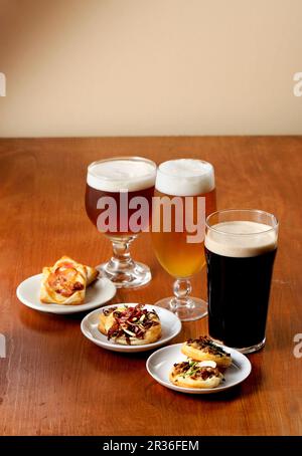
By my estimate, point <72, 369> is 1.3m from the camera.
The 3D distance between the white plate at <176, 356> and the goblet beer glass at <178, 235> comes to 0.2m.
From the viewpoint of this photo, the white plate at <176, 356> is 1.4m away.
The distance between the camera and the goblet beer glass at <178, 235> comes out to 1.5m.
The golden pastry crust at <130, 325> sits 1.4m from the camera.
